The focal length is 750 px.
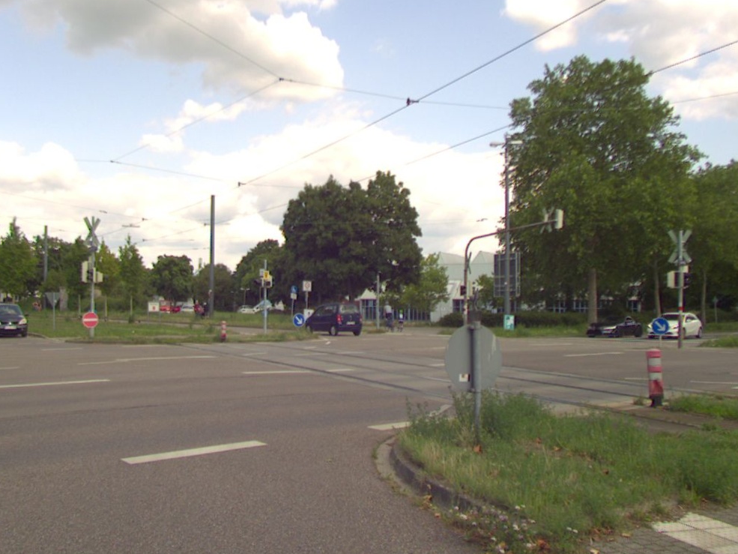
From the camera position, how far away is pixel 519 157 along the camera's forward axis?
52.8m

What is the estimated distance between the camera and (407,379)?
50.2 ft

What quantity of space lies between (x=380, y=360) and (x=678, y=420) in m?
12.2

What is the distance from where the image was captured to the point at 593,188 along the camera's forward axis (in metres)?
49.4

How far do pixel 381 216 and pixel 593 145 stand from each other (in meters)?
20.1

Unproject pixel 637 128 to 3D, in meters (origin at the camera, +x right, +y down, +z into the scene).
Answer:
(17.59, -9.55, 52.58)

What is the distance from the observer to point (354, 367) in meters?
18.6

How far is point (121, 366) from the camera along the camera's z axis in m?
17.2

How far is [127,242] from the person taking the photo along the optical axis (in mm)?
54936

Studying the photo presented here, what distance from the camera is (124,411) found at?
953 centimetres

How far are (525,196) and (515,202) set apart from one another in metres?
0.91

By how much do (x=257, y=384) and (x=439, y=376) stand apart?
180 inches

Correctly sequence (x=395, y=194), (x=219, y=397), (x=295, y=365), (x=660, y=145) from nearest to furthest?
(x=219, y=397)
(x=295, y=365)
(x=660, y=145)
(x=395, y=194)

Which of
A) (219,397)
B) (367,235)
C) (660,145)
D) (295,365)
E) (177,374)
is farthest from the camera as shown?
(367,235)

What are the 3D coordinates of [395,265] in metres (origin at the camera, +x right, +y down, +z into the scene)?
(2.24, -0.97, 68.51)

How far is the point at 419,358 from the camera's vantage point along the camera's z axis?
2245 centimetres

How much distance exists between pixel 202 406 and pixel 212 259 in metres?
58.9

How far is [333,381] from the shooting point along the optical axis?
14.3 metres

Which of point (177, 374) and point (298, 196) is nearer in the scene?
point (177, 374)

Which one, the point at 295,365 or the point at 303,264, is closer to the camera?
the point at 295,365

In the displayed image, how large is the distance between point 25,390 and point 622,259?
4784 cm

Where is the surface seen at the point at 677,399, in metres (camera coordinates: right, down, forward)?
(4.73, 1.86, 12.33)

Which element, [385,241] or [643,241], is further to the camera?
[385,241]
